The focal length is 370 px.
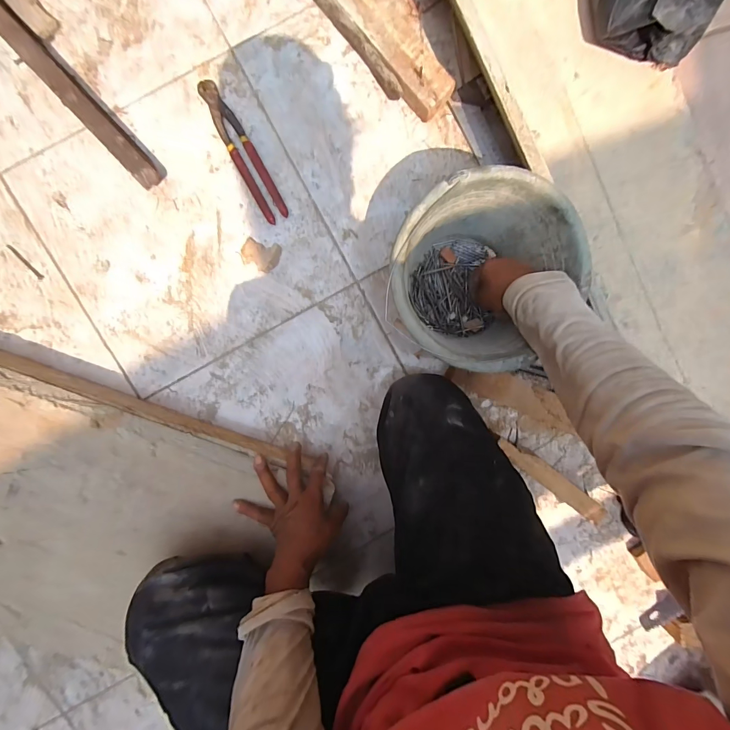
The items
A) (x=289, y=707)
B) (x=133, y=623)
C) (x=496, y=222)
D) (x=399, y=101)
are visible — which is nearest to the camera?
(x=289, y=707)

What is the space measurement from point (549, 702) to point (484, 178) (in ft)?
1.597

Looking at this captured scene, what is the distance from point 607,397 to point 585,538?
0.459m

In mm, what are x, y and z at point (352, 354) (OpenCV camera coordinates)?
(-21, -18, 611)

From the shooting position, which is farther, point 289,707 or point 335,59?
point 335,59

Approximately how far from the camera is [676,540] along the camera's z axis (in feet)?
0.837

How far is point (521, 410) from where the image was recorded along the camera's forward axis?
61.1 centimetres

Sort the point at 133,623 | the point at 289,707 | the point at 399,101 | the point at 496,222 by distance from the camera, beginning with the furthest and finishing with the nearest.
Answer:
the point at 399,101, the point at 496,222, the point at 133,623, the point at 289,707

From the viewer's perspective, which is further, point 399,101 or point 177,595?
point 399,101

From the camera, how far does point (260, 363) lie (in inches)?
23.77

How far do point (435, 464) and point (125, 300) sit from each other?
53.6 cm

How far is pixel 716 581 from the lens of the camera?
0.225 meters

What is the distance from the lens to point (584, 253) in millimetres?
460

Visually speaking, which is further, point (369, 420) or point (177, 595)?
point (369, 420)

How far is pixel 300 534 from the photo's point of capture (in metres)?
0.469

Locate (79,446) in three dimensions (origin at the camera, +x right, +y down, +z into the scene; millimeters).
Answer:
(-405, 115, 519)

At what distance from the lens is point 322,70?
57.1cm

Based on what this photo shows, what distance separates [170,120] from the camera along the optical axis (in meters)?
0.566

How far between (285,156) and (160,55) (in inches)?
9.23

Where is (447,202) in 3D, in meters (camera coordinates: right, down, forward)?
(0.106, -0.208, 0.468)

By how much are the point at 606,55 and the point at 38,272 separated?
881 mm

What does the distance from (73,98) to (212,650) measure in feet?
2.416

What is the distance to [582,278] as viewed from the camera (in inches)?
18.09
